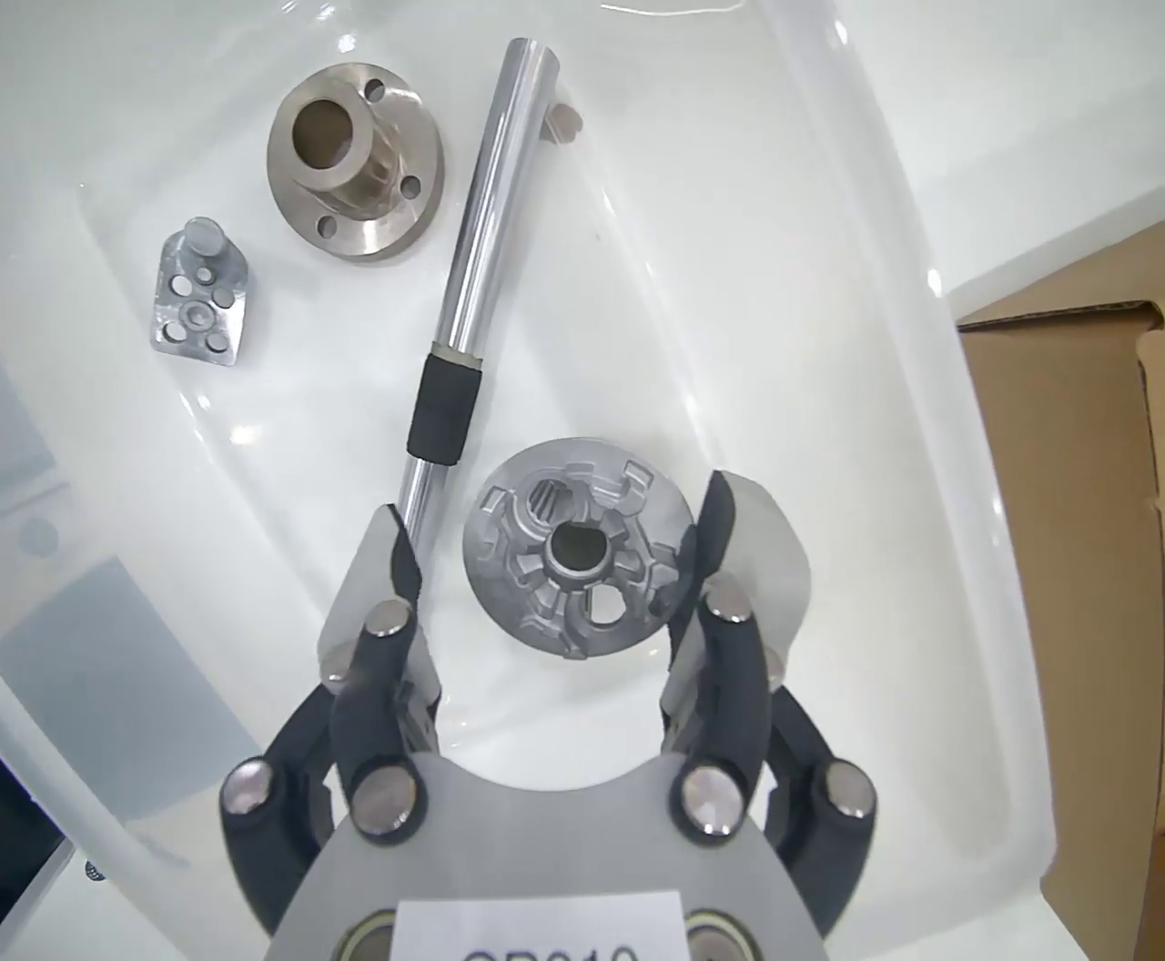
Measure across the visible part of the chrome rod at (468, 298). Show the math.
Real size ≈ 1.5 cm
Opposite edges: (445, 293), (493, 305)
Size in the image = √((493 − 445)² + (305 − 293)²) = 49 px
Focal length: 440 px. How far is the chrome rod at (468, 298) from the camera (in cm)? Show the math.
Depth = focal length × real size / size in the image = 440 × 1.5 / 49 = 13.5 cm
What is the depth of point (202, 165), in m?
0.14
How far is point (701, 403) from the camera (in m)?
0.16
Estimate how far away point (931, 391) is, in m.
0.15
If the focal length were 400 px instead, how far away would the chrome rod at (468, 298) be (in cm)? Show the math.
Depth = focal length × real size / size in the image = 400 × 1.5 / 49 = 12.2 cm
